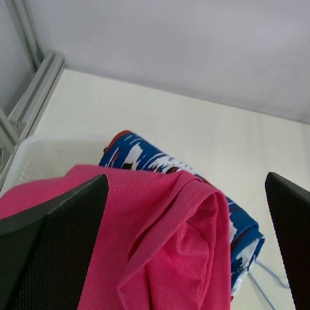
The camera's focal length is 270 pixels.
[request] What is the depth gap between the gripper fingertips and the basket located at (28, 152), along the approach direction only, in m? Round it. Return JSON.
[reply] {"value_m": 0.21}
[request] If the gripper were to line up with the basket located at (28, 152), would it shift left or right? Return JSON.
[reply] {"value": "left"}
